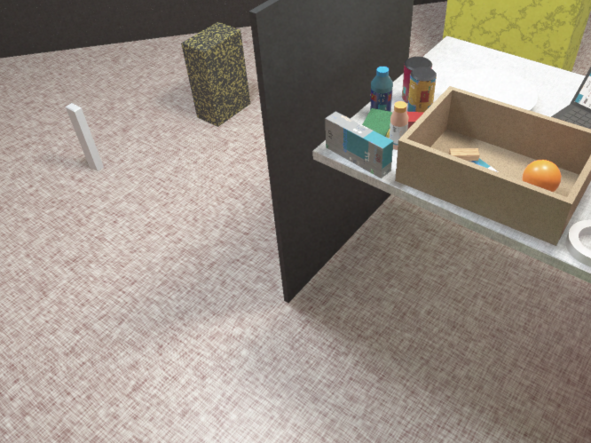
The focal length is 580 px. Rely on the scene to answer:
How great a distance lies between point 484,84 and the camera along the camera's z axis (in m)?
1.60

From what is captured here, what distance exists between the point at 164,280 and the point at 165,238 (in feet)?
0.71

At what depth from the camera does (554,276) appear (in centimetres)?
203.3

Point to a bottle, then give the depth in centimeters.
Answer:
[398,122], 137.0 centimeters

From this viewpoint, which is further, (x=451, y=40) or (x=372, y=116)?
(x=451, y=40)

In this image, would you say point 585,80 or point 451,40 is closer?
point 585,80

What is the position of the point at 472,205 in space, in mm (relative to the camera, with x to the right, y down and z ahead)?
(388, -35, 1248)

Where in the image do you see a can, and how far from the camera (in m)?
(421, 89), 1.446 m

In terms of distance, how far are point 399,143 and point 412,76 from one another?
272mm

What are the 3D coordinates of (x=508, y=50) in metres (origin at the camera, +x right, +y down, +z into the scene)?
(1.004, -0.810, 2.672)

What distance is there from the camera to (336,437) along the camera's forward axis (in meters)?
1.68

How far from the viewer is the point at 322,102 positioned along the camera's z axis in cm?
164.9

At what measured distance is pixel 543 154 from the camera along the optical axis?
1.34m

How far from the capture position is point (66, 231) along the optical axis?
2.35 m

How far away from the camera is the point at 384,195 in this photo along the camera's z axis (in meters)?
2.33

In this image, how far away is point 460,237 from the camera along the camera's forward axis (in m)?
2.19

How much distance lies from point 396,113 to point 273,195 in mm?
468

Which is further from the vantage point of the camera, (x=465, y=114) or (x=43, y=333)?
(x=43, y=333)

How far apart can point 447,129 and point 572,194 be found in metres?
0.43
